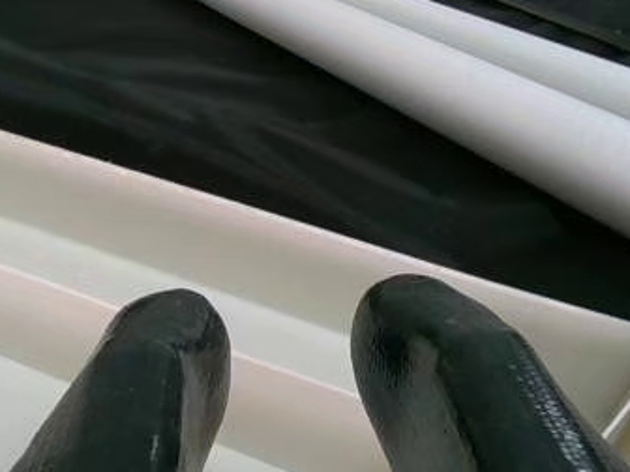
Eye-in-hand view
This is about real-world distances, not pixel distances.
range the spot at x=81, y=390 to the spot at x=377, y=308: 3.9 cm
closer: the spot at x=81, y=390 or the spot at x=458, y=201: The spot at x=81, y=390
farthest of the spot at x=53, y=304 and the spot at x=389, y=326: The spot at x=53, y=304
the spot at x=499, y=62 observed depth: 36.8 cm
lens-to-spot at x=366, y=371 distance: 9.9 cm
